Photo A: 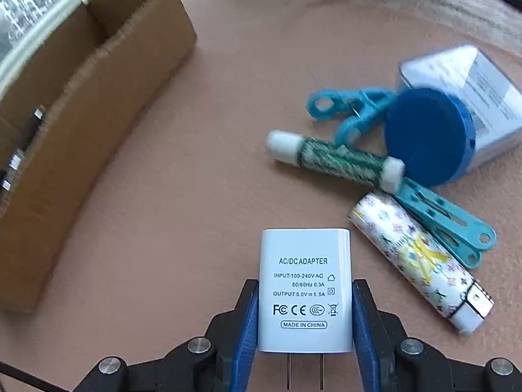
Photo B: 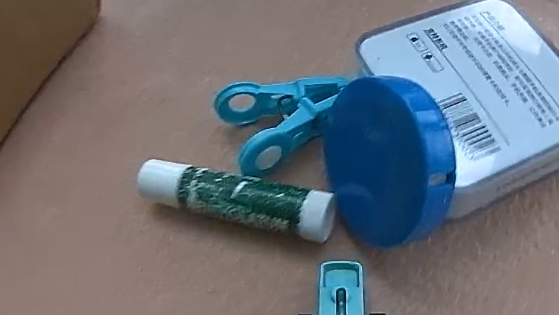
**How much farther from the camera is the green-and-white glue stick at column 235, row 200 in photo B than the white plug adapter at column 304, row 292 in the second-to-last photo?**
3.3 cm

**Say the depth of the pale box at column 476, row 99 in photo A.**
14.0 cm

